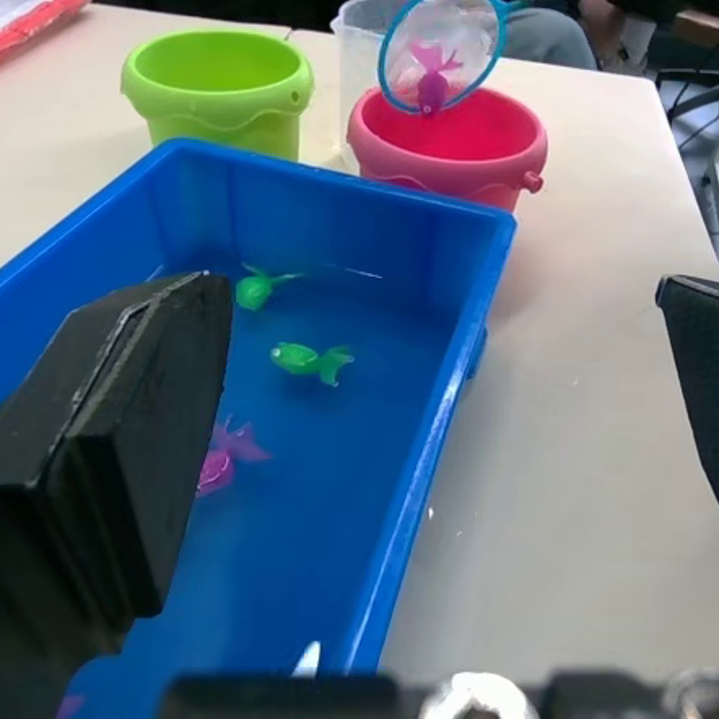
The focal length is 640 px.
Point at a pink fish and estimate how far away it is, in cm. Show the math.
Location: (433, 70)
Edge pixels: (434, 44), (443, 102)
Size in pixels = √((443 − 434)² + (102 − 44)²) = 59 px
True size ≈ 3.1 cm
Depth = focal length × true size / size in pixels = 640 × 3.1 / 59 = 33.6 cm
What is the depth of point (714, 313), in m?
0.08
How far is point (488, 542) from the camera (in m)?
0.25
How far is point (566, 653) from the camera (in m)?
0.22
